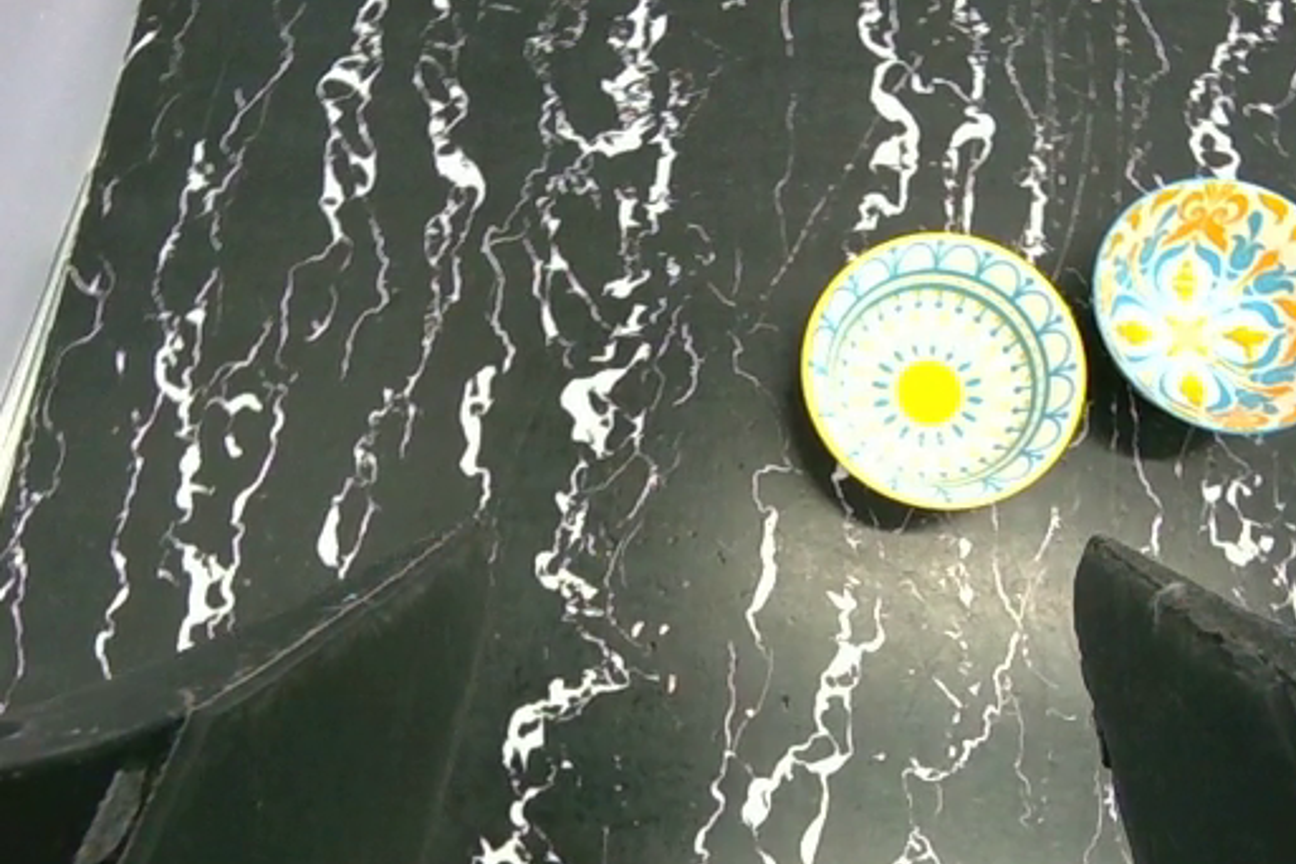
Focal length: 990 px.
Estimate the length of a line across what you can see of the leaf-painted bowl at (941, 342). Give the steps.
Real size ≈ 12.1 cm
Edges: (843, 270), (1043, 471)
Apparent size = √((1043 − 843)² + (471 − 270)²) = 284 px
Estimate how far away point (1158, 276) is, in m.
0.48
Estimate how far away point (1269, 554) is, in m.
0.47
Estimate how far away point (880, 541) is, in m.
0.46
